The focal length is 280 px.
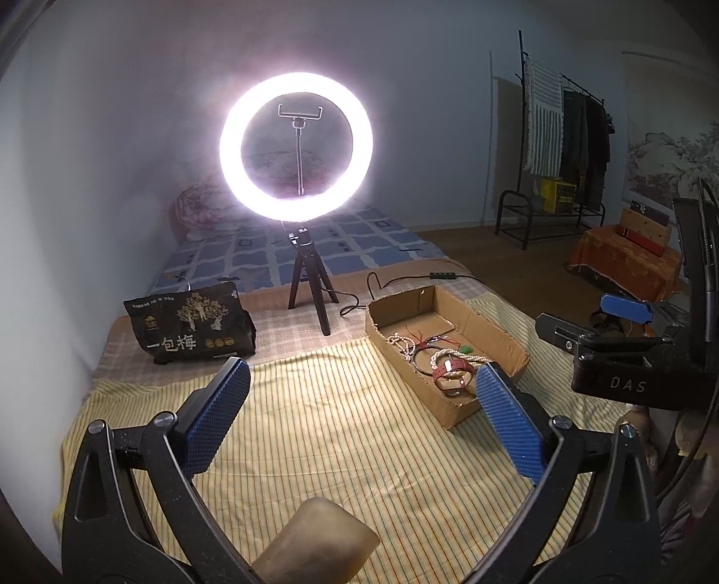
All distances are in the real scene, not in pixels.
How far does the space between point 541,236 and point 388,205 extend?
1.358m

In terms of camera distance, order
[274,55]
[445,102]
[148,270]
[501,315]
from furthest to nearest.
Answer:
[445,102] → [274,55] → [148,270] → [501,315]

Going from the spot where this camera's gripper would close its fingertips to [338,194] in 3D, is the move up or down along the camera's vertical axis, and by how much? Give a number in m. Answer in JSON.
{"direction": "up", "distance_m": 0.193}

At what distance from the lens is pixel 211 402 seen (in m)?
0.071

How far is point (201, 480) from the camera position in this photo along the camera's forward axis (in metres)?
0.251

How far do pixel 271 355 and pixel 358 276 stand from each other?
339 millimetres

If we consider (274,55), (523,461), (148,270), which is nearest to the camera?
(523,461)

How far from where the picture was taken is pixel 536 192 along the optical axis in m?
1.905

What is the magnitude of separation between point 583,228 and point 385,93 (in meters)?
2.511

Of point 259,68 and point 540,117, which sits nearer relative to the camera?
point 259,68

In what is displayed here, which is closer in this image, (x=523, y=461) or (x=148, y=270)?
(x=523, y=461)

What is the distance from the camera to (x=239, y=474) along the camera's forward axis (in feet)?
0.888

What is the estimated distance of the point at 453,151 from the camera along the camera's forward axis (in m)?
1.849

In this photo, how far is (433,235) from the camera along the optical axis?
2.020m

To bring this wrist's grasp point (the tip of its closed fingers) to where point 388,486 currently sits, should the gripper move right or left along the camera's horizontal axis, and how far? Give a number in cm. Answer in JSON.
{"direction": "right", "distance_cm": 3.5}

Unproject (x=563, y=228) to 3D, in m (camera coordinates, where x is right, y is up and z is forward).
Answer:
(2.070, 0.563, 2.230)

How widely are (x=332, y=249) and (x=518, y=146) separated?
2.144 meters

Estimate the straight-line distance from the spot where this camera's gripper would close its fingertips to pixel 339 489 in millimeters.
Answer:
252

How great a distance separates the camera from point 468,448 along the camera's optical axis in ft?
0.993

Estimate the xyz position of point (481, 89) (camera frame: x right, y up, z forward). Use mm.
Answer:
(968, 1544, 1643)

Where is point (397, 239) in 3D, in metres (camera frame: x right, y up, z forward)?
(0.141, 0.165, 1.026)

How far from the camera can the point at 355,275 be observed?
29.08 inches

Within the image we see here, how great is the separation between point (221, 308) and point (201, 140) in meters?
1.384

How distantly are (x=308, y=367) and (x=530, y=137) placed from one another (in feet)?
6.753

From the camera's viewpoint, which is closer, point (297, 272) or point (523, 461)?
point (523, 461)

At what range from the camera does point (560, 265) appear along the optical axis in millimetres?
1526

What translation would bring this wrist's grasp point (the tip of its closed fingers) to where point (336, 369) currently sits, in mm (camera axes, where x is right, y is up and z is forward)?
(-38, -107, 316)
